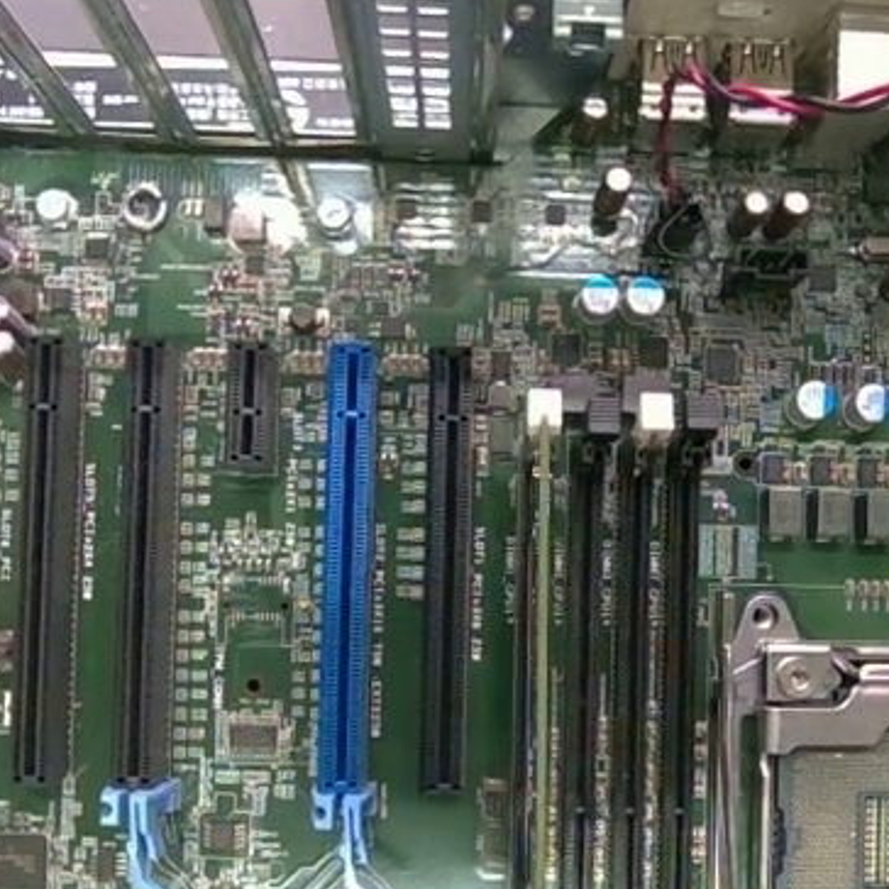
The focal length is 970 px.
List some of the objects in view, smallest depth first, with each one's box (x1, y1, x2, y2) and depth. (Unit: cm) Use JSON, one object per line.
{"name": "blue PCIe slot", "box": [313, 342, 376, 862], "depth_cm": 19.1}
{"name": "black RAM slot", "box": [12, 337, 85, 786], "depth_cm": 19.5}
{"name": "black RAM slot", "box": [225, 339, 278, 476], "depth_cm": 19.6}
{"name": "black PCIe slot", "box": [115, 339, 178, 784], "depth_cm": 19.9}
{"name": "black PCIe slot", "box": [420, 349, 474, 791], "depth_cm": 20.0}

